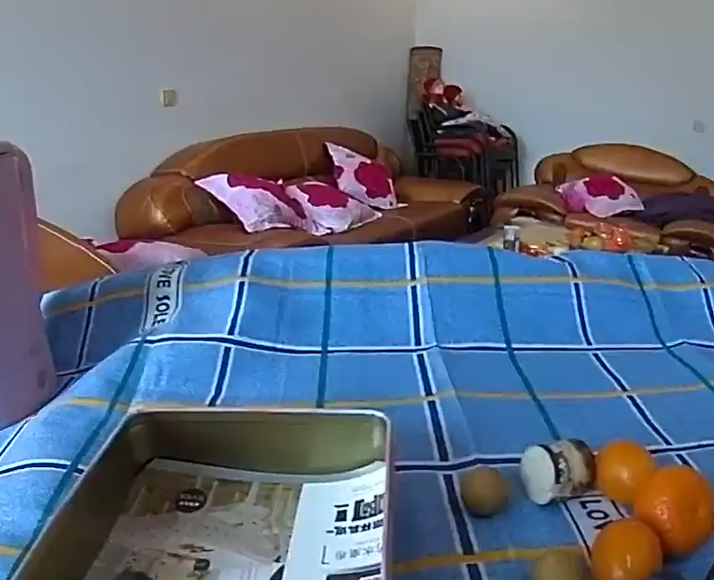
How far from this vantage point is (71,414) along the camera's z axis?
14.71 inches

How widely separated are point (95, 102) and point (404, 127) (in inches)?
106.59

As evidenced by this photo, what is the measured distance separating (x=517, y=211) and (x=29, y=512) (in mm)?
3452

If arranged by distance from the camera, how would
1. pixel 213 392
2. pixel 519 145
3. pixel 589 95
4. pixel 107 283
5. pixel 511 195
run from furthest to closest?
pixel 519 145
pixel 589 95
pixel 511 195
pixel 107 283
pixel 213 392

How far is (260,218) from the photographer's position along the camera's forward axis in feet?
7.724

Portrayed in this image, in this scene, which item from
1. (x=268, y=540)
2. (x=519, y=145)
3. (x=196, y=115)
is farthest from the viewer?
(x=519, y=145)

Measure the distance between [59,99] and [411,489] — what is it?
99.09 inches

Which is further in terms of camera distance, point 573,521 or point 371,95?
point 371,95

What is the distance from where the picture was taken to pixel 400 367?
1.451 feet

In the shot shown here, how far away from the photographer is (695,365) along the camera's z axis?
0.434 m

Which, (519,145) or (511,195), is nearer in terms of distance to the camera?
(511,195)

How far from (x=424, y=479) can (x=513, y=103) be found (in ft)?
14.508

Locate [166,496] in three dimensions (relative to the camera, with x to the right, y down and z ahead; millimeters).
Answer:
(-110, 112, 295)

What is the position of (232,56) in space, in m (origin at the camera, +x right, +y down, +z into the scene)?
(-0.699, -1.345, 2.998)

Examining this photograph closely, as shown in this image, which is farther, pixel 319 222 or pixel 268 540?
pixel 319 222

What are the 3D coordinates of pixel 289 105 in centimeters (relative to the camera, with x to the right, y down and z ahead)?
(-42.2, -116.4, 343.5)

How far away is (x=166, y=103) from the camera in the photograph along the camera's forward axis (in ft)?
8.834

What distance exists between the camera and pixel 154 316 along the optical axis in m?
0.504

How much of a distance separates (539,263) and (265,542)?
38.8 centimetres

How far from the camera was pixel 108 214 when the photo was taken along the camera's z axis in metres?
2.503

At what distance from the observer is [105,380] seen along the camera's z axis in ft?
1.358

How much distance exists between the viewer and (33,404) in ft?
1.313

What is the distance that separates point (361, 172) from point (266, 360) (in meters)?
2.920
